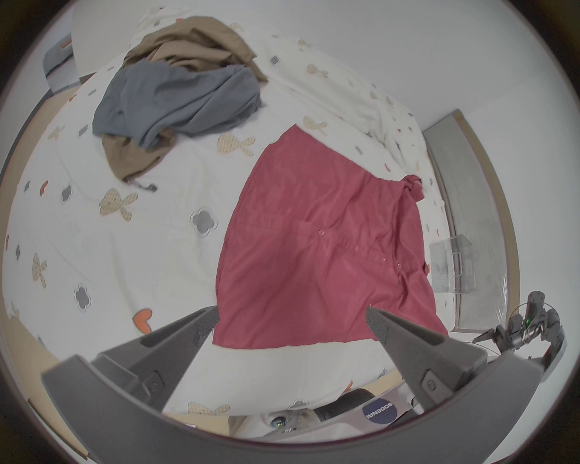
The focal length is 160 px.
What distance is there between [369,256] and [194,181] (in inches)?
16.06

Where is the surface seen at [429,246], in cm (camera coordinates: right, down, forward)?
(59.8, 6.0, 52.8)

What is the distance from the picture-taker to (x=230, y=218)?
255mm

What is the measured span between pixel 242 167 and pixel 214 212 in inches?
4.25

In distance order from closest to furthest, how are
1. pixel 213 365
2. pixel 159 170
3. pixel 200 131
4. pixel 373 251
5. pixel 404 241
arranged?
1. pixel 213 365
2. pixel 159 170
3. pixel 200 131
4. pixel 373 251
5. pixel 404 241

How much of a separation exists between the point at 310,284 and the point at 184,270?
218 millimetres

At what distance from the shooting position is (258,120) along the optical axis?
1.080ft

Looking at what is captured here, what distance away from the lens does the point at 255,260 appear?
9.97 inches

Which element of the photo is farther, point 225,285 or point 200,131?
point 200,131

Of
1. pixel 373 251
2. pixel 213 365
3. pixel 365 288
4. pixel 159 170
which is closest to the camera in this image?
pixel 213 365

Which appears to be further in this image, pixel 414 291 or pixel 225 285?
pixel 414 291

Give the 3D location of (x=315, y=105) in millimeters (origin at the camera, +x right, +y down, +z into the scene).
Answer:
(86, -431, 438)

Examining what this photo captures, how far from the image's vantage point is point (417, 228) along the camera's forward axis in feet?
1.33

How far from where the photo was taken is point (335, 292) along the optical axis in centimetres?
29.9

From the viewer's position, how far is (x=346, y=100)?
441mm

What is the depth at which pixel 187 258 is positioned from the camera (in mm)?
217

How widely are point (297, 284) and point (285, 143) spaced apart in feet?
1.00

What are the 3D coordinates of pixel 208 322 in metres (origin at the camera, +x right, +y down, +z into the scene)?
(-0.049, 0.054, 0.080)

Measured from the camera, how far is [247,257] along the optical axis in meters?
0.25

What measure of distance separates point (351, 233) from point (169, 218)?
14.36 inches

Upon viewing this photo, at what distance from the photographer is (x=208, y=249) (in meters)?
0.23

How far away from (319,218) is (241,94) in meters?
0.30

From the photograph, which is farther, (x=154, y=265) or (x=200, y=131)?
(x=200, y=131)
